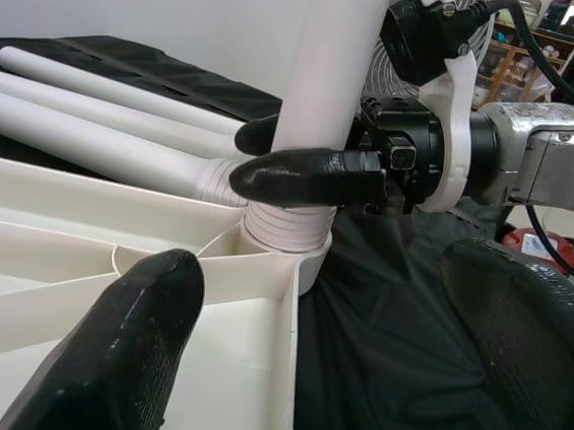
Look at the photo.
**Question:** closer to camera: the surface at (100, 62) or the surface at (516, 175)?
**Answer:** Of the surface at (100, 62) and the surface at (516, 175), the shallower in depth is the surface at (516, 175).

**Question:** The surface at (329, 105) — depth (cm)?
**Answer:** The depth at the surface at (329, 105) is 18.5 centimetres.

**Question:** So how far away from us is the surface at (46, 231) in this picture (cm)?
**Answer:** The distance from the camera to the surface at (46, 231) comes out to 19.2 centimetres.

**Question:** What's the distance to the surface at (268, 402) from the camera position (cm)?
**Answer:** The surface at (268, 402) sits 17.7 centimetres from the camera.

